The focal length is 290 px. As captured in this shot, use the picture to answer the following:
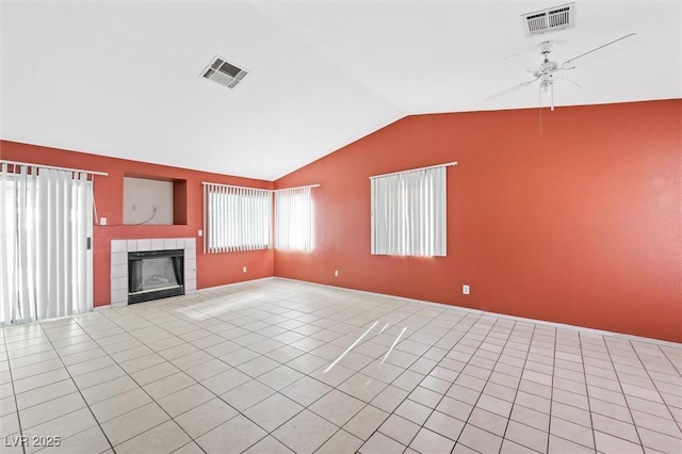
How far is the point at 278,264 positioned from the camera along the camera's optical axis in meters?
7.30

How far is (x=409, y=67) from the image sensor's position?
3.29 meters

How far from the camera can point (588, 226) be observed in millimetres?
3586

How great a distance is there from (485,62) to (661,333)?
142 inches

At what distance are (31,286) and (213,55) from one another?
4.03 m

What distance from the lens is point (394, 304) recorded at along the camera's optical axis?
4926 mm

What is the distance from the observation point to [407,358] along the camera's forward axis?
292 cm

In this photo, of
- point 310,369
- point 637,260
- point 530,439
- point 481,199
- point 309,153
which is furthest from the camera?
point 309,153

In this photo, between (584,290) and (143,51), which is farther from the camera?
(584,290)

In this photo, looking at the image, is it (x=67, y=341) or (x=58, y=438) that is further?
(x=67, y=341)

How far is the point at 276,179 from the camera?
7.29 m

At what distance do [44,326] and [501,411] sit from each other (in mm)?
5371

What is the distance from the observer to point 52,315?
13.4 ft

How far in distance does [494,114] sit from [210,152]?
4738 millimetres

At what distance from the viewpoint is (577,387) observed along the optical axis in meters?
2.41

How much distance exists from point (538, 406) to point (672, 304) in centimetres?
249

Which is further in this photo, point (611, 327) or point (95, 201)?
point (95, 201)

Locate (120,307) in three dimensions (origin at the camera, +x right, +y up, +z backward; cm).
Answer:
(-362, -133, -474)

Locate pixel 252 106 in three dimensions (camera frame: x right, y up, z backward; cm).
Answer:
(-125, 169, -403)

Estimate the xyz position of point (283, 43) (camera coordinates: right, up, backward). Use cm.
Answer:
(-59, 192, -300)

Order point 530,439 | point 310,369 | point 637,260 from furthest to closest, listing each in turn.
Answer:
point 637,260, point 310,369, point 530,439

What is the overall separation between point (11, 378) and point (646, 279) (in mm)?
6492

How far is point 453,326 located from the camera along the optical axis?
385 cm
